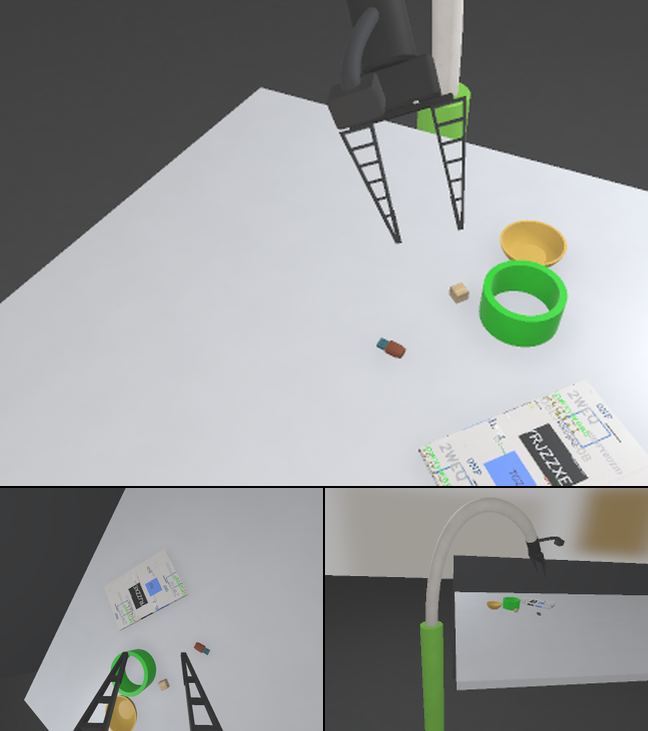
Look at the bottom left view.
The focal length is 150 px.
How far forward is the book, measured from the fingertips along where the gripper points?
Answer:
24.5 cm.
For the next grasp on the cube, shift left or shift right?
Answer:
Right.
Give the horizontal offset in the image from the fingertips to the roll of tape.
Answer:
Left: 2.1 cm.
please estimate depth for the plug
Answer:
31.3 cm.
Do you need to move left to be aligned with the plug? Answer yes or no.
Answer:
No.
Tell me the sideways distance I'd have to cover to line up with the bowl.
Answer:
Left: 8.6 cm.
